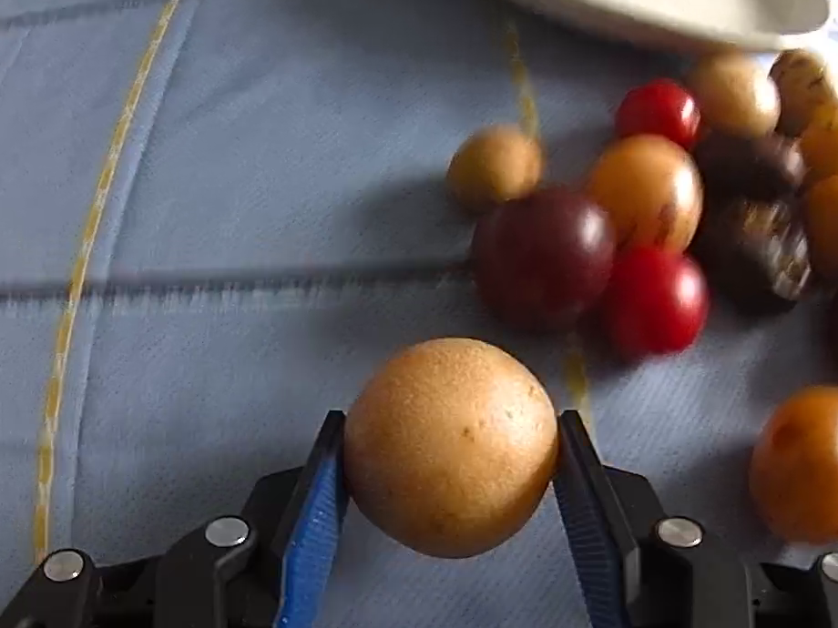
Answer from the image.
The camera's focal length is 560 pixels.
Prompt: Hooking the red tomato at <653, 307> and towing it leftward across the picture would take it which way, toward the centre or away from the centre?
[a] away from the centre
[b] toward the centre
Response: b

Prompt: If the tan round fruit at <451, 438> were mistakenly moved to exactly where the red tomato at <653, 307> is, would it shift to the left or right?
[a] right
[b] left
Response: a

